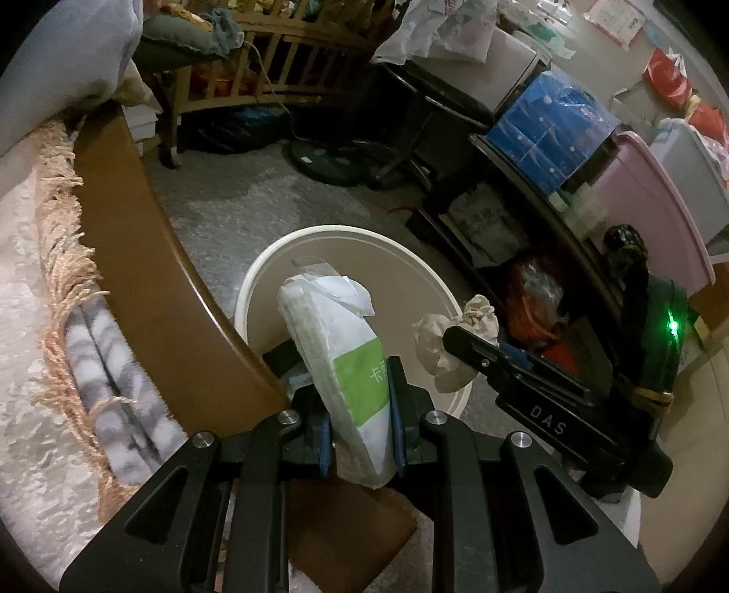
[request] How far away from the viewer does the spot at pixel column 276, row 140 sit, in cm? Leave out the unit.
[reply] 98.6
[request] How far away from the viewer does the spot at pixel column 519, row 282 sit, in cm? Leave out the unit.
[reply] 83.8
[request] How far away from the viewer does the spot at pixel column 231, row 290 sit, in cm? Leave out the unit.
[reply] 63.3
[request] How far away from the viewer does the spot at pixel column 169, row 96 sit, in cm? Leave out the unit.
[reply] 54.8
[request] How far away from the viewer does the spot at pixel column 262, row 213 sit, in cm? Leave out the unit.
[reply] 79.0
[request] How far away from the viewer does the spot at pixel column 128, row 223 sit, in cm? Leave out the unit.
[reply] 13.6
